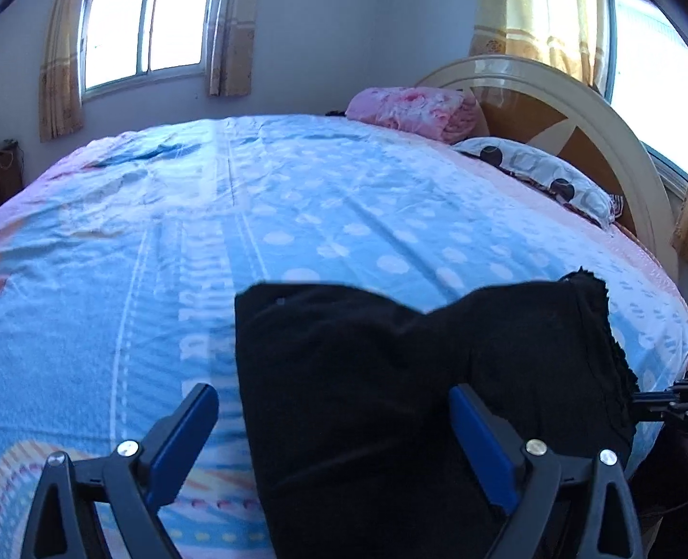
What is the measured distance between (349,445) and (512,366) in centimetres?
8.9

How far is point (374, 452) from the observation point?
99 mm

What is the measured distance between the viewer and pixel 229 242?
278 millimetres

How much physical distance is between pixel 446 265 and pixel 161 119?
7.119 feet

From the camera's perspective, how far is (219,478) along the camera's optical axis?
4.41 inches

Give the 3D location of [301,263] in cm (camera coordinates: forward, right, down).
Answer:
(26.3, -3.9, -1.5)

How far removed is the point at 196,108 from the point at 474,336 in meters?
2.234

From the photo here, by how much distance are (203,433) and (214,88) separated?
210.2 cm

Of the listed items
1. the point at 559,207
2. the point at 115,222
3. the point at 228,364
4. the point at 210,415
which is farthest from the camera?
the point at 559,207

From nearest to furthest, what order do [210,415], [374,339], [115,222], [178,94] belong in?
[210,415]
[374,339]
[115,222]
[178,94]

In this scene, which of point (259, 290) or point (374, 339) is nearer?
point (374, 339)

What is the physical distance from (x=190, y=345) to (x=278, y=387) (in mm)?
89

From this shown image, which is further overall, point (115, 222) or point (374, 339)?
point (115, 222)

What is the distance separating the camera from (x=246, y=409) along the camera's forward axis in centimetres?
11.8

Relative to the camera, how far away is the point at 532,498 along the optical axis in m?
0.043

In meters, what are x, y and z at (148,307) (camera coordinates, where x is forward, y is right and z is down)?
(0.192, -0.153, 0.019)

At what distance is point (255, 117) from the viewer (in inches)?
43.87

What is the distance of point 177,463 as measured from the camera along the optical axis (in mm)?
65

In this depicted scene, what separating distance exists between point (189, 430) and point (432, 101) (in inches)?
53.21

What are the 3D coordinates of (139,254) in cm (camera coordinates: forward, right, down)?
(24.5, -20.6, -3.0)

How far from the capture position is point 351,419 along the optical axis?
0.107 m

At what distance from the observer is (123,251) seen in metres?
0.247
